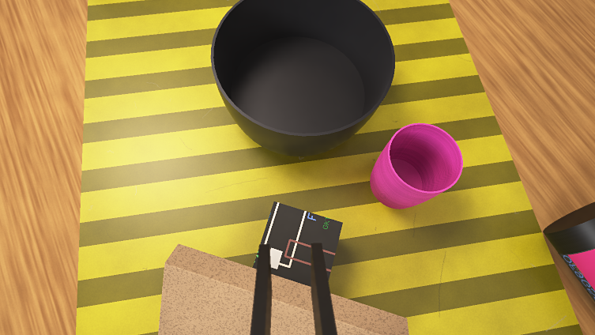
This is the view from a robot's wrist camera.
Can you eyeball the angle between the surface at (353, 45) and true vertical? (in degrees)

11

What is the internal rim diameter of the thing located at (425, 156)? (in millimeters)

43

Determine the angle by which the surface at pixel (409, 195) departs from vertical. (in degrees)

1

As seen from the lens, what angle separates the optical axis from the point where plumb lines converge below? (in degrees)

20

